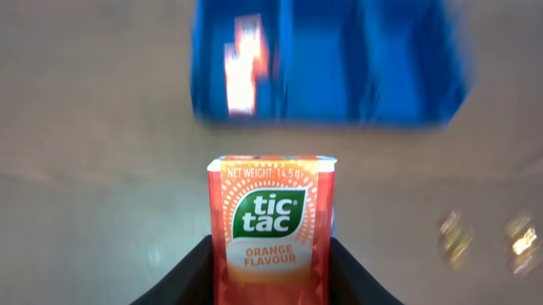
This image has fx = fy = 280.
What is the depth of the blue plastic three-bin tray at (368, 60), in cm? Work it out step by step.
Physical span ≈ 29.3 cm
Edges: (193, 63), (461, 63)
Span in pixels = 461 - 193 = 268 px
Distance from the camera = focal length × physical span / span in pixels = 280 × 29.3 / 268 = 30.6 cm
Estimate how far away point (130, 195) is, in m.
0.302
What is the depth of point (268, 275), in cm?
7.8
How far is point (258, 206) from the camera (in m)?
0.075
